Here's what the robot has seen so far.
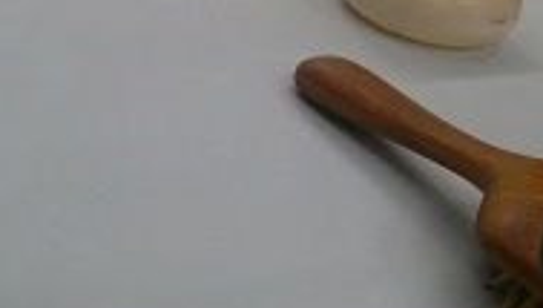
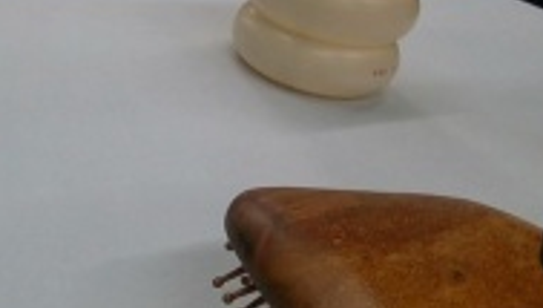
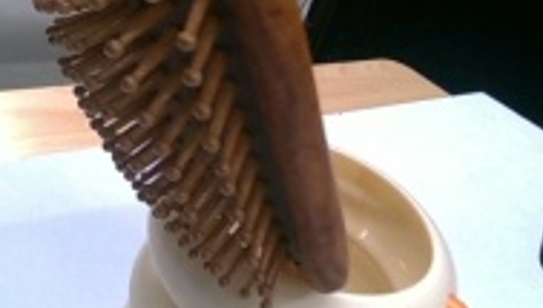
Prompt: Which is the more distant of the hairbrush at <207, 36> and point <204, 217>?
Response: point <204, 217>

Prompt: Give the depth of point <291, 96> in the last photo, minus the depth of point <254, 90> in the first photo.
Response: -0.174 meters

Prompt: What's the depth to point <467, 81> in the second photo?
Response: around 0.467 meters

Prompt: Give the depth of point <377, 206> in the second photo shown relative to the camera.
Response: around 0.187 meters

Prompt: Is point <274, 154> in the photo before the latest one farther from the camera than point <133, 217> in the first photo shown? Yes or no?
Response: yes

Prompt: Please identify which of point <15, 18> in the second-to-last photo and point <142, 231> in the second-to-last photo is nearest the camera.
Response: point <142, 231> in the second-to-last photo

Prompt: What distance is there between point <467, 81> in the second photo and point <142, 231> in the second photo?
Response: around 0.312 meters

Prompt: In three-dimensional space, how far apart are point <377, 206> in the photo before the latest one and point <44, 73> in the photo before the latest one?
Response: around 0.203 meters

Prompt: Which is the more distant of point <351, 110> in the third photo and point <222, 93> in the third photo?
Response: point <351, 110> in the third photo

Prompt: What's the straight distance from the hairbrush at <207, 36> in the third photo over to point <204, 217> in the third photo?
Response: around 0.051 meters

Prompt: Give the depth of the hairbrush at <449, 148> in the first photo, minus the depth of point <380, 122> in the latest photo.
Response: -0.277 meters

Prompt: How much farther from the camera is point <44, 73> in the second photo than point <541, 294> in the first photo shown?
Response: 0.115 meters

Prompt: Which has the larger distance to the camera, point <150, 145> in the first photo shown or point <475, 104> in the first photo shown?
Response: point <475, 104> in the first photo shown

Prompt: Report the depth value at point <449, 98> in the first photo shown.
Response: around 0.320 meters

